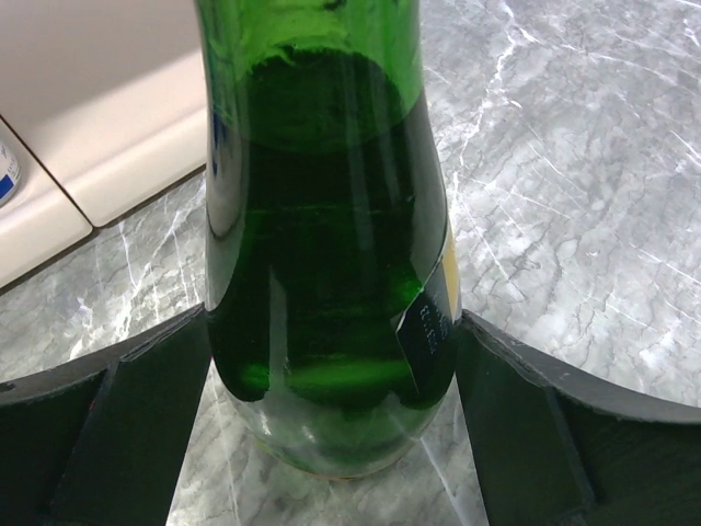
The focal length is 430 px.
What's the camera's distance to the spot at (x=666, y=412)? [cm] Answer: about 6.6 centimeters
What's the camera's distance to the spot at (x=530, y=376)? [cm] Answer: about 8.7 centimeters
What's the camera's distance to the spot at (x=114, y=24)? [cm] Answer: about 30.6 centimeters
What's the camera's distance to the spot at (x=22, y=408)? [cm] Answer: about 6.3 centimeters
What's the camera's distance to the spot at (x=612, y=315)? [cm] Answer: about 20.3 centimeters
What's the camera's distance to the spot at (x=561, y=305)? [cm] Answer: about 20.6 centimeters
